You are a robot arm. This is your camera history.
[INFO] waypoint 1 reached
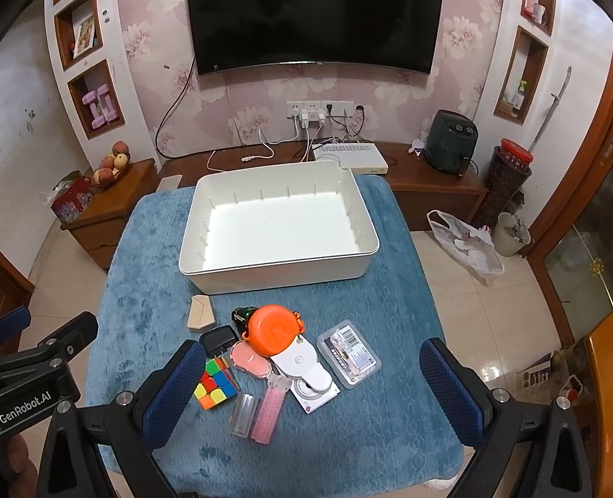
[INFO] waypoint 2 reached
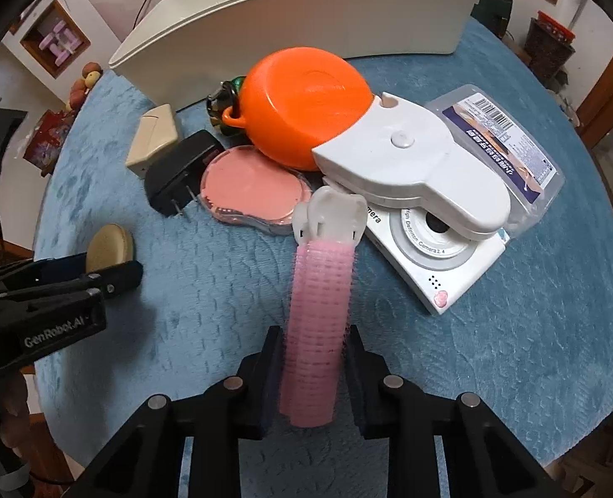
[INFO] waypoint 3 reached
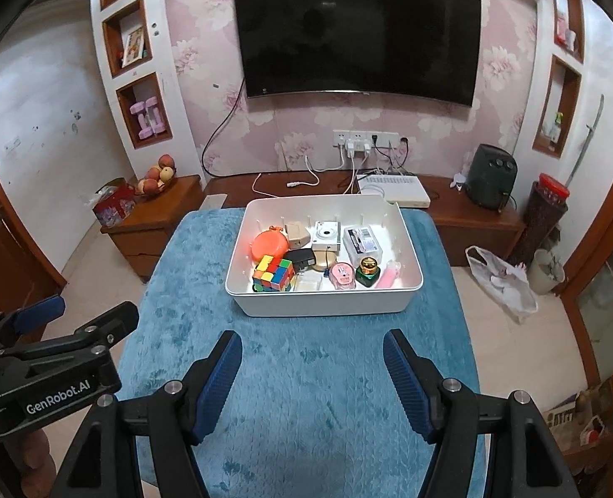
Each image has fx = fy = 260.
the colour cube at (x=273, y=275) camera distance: 42.8 cm.
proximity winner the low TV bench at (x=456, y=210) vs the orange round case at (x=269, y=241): The orange round case.
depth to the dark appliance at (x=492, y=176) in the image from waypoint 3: 95.4 cm.
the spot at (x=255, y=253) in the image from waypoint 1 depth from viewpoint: 46.8 cm.
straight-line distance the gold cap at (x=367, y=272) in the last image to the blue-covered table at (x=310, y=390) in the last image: 22.2 cm.
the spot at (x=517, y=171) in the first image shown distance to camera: 93.3 cm.
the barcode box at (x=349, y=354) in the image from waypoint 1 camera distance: 32.4 cm.
